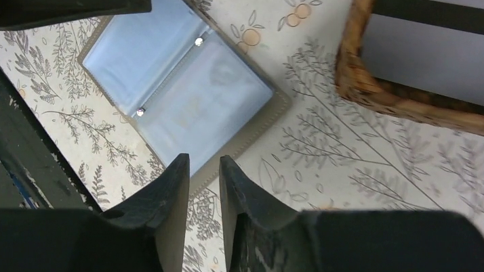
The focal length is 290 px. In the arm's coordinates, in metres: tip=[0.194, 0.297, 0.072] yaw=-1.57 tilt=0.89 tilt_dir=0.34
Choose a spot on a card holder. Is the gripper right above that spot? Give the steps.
Card holder: pixel (199, 101)
Spot straight below the gripper: (238, 147)
Gap right in the image: about -0.028 m
Gap up in the image: about 0.032 m
Image right, in the arm's axes = (cos(yaw), sin(yaw)) = (cos(-1.57), sin(-1.57)) = (0.001, -1.000)
Image up, in the arm's axes = (-sin(yaw), cos(yaw)) = (1.000, 0.001)
Move = gap right * image right + gap up * image up = -0.028 * (0.001, -1.000) + 0.032 * (1.000, 0.001) = (0.032, 0.028) m
Goal = tip + move = (0.194, 0.297) + (0.032, 0.028) = (0.226, 0.325) m
Distance to move = sqrt(0.032^2 + 0.028^2) = 0.043 m
Lined up (within 0.02 m)? 0.043 >= 0.02, so no
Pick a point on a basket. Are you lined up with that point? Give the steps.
Basket: pixel (397, 100)
Spot straight below the gripper: (238, 147)
Gap right in the image: about 0.082 m
Gap up in the image: about 0.029 m
Image right, in the arm's axes = (cos(yaw), sin(yaw)) = (cos(-1.57), sin(-1.57)) = (0.001, -1.000)
Image up, in the arm's axes = (-sin(yaw), cos(yaw)) = (1.000, 0.001)
Move = gap right * image right + gap up * image up = 0.082 * (0.001, -1.000) + 0.029 * (1.000, 0.001) = (0.029, -0.082) m
Goal = tip + move = (0.194, 0.297) + (0.029, -0.082) = (0.223, 0.215) m
Distance to move = sqrt(0.029^2 + (-0.082)^2) = 0.087 m
Lined up (within 0.02 m)? 0.087 >= 0.02, so no
